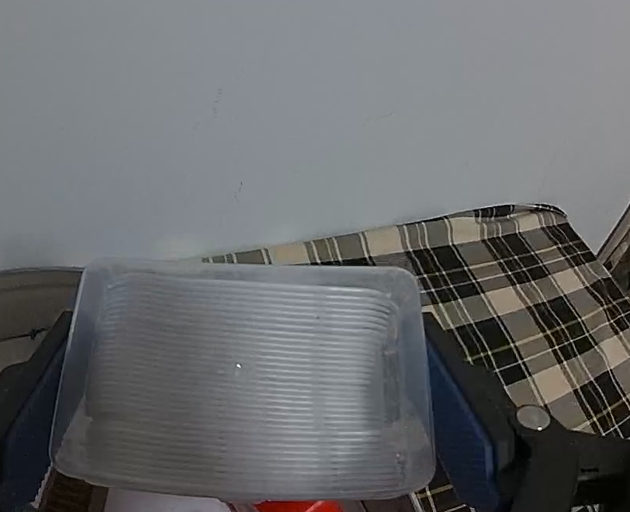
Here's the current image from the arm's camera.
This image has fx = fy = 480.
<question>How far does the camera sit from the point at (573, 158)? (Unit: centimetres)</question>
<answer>Approx. 36.6 cm.</answer>
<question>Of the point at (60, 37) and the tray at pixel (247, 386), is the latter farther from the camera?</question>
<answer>No.</answer>
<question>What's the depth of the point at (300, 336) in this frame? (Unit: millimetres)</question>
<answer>Approx. 103 mm.</answer>
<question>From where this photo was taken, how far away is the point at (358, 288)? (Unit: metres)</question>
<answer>Approx. 0.111 m.</answer>
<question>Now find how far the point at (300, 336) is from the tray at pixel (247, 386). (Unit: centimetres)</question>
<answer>Approx. 1.6 cm.</answer>
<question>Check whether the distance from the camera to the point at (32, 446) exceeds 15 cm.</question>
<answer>No.</answer>
